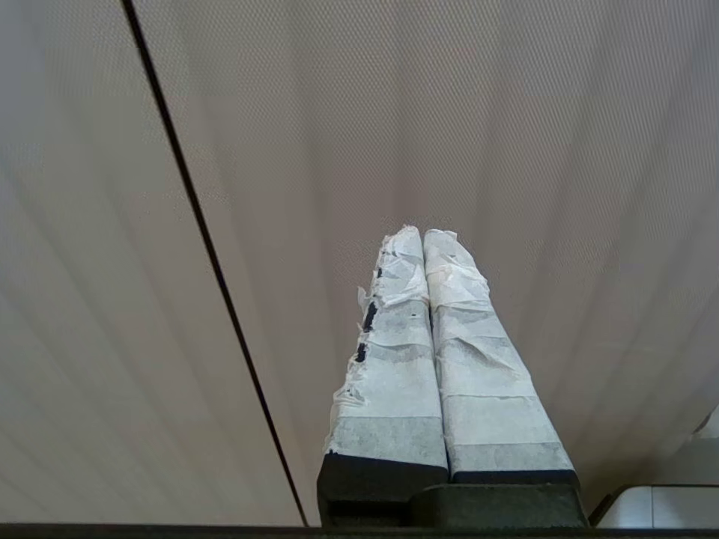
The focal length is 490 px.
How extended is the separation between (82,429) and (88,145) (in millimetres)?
282

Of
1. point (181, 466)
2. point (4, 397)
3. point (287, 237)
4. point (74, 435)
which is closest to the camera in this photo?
point (287, 237)

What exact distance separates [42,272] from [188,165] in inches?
5.00

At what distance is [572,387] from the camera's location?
1.332 ft

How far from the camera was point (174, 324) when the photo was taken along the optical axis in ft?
1.11

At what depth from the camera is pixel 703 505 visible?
46.2cm

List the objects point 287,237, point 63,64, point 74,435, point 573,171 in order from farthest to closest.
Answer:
point 74,435, point 287,237, point 573,171, point 63,64

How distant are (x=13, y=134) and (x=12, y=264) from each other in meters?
0.09

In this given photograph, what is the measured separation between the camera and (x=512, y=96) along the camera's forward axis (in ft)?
0.77

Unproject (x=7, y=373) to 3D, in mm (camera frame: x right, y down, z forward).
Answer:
(-258, 77, 369)

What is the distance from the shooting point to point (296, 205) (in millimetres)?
273

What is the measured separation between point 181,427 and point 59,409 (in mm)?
95

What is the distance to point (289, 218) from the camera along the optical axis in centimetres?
28.0

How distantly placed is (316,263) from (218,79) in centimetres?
11.9

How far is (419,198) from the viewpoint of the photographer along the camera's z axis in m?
0.27

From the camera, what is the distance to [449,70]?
226mm

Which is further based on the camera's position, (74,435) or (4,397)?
(74,435)

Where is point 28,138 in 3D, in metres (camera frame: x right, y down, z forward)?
(-0.161, -0.064, 0.246)

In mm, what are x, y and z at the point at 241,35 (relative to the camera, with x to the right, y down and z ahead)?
(-51, -101, 215)

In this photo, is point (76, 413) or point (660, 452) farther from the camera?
point (660, 452)

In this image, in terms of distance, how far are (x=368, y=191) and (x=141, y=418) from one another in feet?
0.96

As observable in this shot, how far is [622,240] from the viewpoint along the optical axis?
297mm

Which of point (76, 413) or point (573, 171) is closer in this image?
point (573, 171)
